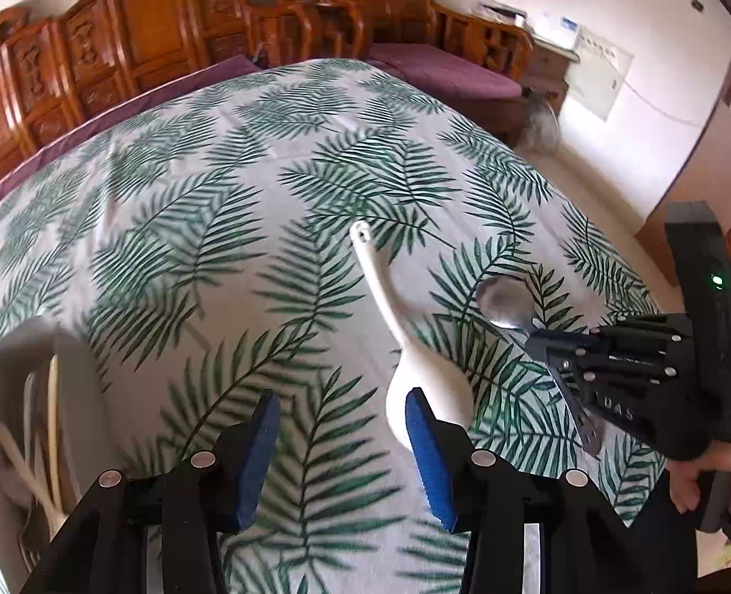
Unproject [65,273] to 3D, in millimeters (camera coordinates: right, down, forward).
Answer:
(-296, -29, 222)

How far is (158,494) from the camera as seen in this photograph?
6.2cm

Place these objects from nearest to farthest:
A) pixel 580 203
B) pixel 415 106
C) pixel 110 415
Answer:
pixel 110 415 < pixel 415 106 < pixel 580 203

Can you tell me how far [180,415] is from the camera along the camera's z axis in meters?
0.174

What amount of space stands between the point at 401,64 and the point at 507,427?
39.50 inches

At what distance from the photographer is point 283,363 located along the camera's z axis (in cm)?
20.2

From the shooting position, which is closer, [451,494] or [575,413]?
[451,494]

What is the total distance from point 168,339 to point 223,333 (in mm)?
44

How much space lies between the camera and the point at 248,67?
0.795 meters

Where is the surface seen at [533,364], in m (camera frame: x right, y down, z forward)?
(0.126, 0.048, 0.217)

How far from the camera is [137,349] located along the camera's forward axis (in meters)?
0.193

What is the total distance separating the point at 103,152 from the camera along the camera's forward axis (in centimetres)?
34.5

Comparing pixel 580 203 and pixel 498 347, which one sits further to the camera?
pixel 580 203

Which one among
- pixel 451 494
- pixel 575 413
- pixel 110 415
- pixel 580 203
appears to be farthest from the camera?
pixel 580 203

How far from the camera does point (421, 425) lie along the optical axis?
103 mm

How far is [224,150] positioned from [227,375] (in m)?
0.278

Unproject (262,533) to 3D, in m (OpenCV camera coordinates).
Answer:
(-0.056, 0.132, 0.142)

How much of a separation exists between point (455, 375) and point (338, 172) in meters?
0.228

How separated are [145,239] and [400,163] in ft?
0.885

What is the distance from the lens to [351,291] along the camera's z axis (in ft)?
0.775

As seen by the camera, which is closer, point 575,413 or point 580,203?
point 575,413

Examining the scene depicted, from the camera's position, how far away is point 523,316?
0.233 m

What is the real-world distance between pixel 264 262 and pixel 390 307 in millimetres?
103
